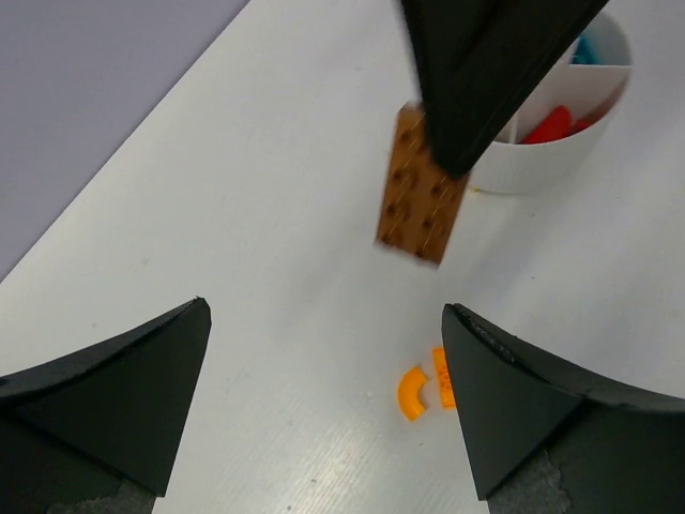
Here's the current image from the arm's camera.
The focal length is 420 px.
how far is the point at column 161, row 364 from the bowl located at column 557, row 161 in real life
Approximately 31.5 centimetres
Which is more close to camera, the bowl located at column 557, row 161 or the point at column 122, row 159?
The bowl located at column 557, row 161
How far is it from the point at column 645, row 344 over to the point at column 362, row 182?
Approximately 27.5 centimetres
